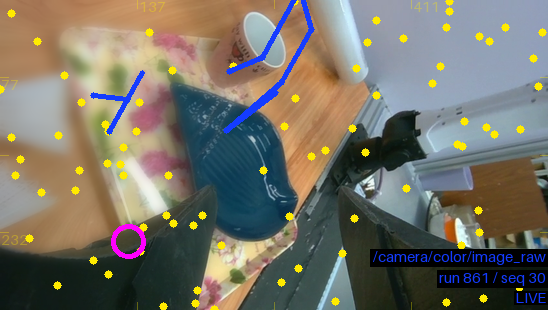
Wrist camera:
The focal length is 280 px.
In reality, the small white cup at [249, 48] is 2.3 inches wide.
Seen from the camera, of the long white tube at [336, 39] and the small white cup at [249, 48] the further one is the long white tube.
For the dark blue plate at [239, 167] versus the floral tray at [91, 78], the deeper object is the dark blue plate.
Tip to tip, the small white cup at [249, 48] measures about 4.0 inches.
